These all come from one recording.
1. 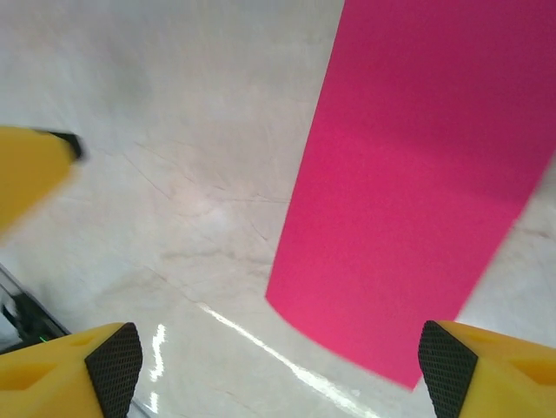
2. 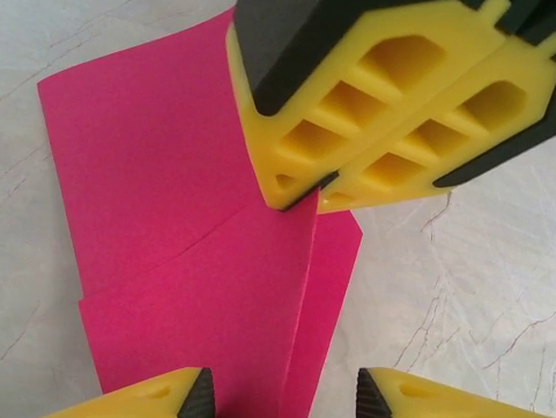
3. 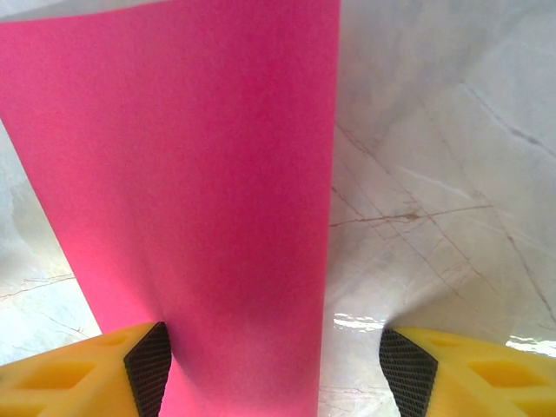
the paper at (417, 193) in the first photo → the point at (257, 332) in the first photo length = 5.3 in
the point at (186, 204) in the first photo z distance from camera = 9.2 in
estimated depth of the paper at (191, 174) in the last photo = 3.0 in
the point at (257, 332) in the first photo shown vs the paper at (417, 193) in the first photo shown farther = the point at (257, 332) in the first photo shown
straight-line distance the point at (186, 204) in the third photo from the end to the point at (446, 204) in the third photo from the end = 6.3 in
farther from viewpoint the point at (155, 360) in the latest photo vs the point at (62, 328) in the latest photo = the point at (62, 328) in the latest photo
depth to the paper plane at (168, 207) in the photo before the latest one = 6.0 in
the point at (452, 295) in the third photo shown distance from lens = 3.0 in
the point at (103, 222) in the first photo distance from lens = 11.8 in
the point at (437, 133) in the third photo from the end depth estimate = 5.5 in
